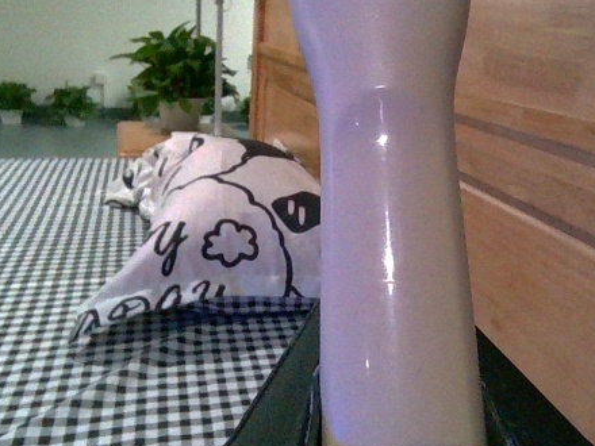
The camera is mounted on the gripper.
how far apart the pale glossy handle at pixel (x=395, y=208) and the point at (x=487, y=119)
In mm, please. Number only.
509
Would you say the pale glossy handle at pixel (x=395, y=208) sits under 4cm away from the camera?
No.
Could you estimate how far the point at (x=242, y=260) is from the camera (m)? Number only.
0.720
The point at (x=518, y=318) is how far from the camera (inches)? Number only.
19.9
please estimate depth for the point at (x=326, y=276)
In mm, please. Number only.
84
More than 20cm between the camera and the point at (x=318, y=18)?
No.
